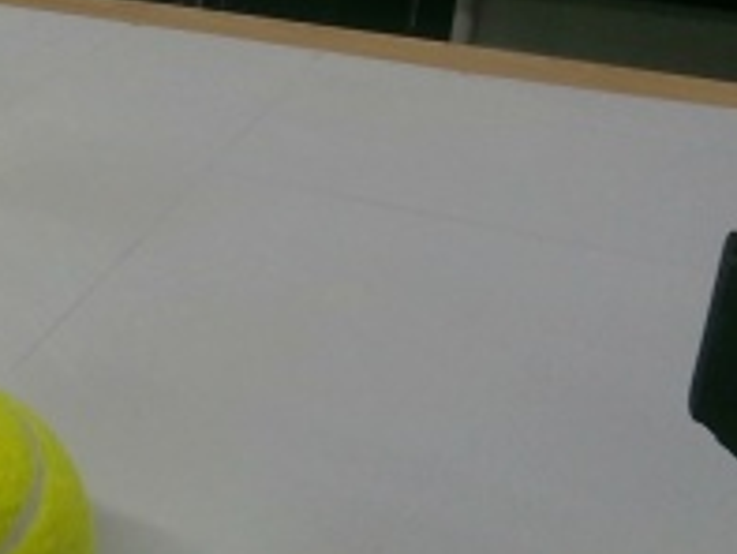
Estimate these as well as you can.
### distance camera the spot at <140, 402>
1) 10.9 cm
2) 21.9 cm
2) 21.9 cm

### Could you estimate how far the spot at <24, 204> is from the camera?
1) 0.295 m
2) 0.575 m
1) 0.295 m

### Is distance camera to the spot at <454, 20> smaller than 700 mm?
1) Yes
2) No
2) No

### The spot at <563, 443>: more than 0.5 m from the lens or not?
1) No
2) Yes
1) No

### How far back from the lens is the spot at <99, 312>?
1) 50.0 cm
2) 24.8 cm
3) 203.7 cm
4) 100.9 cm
2) 24.8 cm

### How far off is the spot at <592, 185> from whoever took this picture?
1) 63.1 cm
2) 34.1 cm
2) 34.1 cm

